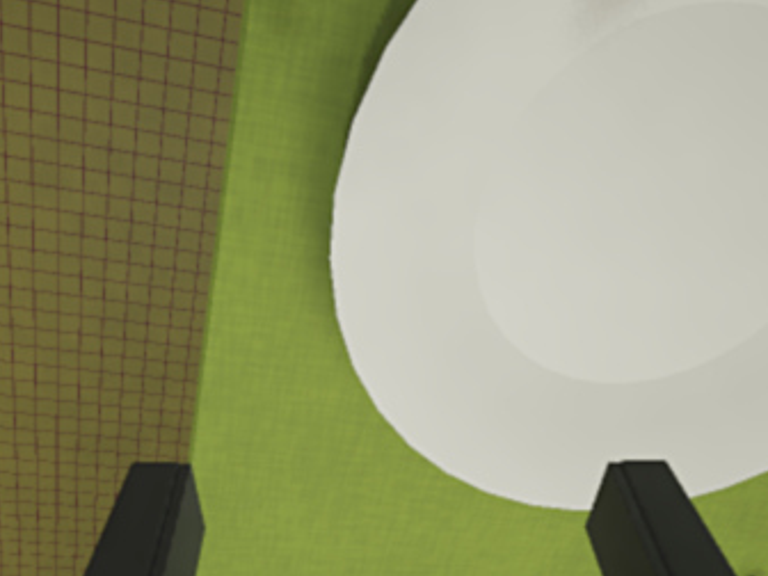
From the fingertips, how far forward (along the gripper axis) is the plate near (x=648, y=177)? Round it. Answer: 14 cm
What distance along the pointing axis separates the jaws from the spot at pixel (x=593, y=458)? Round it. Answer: 11 cm
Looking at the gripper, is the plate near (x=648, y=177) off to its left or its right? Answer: Right
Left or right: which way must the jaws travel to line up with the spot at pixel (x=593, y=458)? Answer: Right
